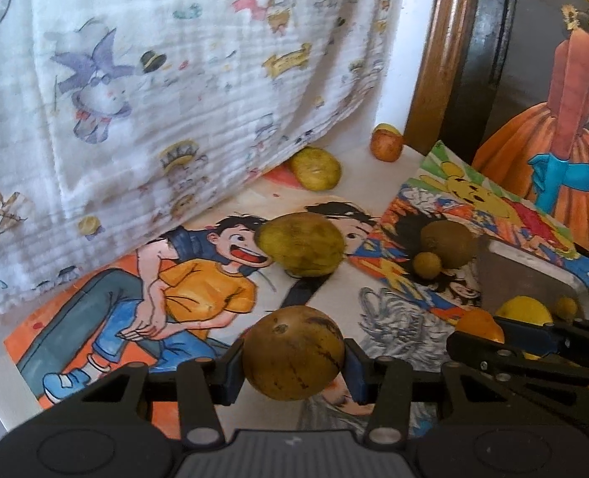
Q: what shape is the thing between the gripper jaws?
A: It's roundish, close to a ball.
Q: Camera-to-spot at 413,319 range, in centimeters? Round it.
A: 24 cm
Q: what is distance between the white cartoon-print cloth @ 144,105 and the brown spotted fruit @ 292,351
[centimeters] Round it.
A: 17 cm
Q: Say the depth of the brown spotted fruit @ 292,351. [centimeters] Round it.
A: 12 cm
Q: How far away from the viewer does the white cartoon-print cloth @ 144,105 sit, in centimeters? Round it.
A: 17 cm
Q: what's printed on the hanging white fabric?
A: small pastel cartoon figures and hats
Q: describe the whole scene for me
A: A black gripper is closed around a brown round fruit above a surface covered with colourful cartoon pictures. More yellow, brown and orange fruit-like items are scattered around, some of them on the right near a second black gripper-like part. A white printed cloth hangs at the upper left, and there's a dark area with a brown wooden edge at the back right.
